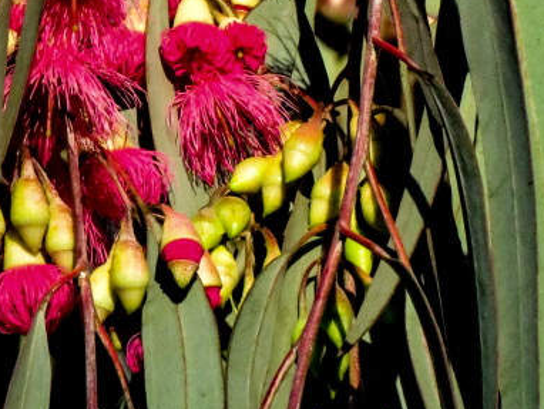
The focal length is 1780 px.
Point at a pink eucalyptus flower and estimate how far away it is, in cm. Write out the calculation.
Location: (227, 121)
Edges: (181, 147), (281, 93)
Apparent size = √((281 − 181)² + (147 − 93)²) = 114 px
Physical size ≈ 2.6 cm
Depth = focal length × physical size / apparent size = 1780 × 2.6 / 114 = 40.6 cm
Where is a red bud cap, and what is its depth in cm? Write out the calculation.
Location: (180, 247)
Edges: (171, 208), (187, 284)
Apparent size = √((187 − 171)² + (284 − 208)²) = 78 px
Physical size ≈ 1.6 cm
Depth = focal length × physical size / apparent size = 1780 × 1.6 / 78 = 36.5 cm
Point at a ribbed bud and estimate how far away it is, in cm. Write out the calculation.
Location: (29, 207)
Edges: (24, 157), (33, 251)
Apparent size = √((33 − 24)² + (251 − 157)²) = 94 px
Physical size ≈ 2.0 cm
Depth = focal length × physical size / apparent size = 1780 × 2.0 / 94 = 37.9 cm
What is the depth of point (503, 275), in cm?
33.7
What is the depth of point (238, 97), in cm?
39.8
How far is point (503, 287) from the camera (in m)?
0.34
